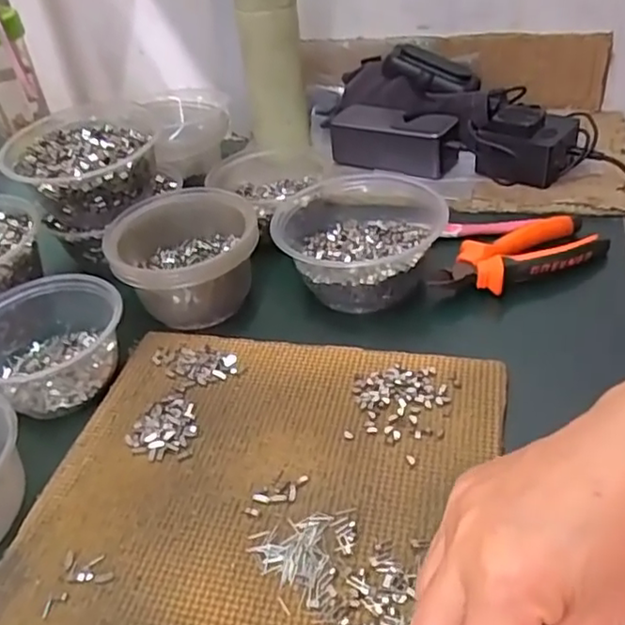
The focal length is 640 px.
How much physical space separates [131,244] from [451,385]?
284 mm

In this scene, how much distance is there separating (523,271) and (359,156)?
9.78 inches

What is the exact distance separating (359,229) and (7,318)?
29.8 centimetres

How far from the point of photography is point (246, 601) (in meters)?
0.321

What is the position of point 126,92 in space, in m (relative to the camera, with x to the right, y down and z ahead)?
(-0.265, -0.314, 0.900)

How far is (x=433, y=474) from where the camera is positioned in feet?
1.194

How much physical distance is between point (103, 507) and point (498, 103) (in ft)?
1.837

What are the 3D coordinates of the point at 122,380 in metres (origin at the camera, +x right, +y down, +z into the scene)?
(-0.136, 0.048, 0.456)

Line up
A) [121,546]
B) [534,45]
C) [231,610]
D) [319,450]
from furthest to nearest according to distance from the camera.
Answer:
1. [534,45]
2. [319,450]
3. [121,546]
4. [231,610]

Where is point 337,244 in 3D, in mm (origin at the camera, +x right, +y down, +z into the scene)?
(22, -59, 549)

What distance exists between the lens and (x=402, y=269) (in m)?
0.472

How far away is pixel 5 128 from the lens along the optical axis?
0.743 m

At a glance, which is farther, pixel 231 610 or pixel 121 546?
pixel 121 546

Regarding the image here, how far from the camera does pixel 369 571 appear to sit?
0.322m

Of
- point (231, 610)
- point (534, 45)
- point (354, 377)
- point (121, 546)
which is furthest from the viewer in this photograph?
point (534, 45)

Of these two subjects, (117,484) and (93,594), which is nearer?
(93,594)

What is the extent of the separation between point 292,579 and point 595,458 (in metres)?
0.166

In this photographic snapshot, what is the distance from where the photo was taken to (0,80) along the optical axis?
705 millimetres

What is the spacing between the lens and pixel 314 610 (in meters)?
0.310

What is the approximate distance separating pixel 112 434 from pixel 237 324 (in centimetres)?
15.1

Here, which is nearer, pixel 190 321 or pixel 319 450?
pixel 319 450

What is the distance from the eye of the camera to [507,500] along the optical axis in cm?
24.0

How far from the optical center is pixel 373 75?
0.731 meters
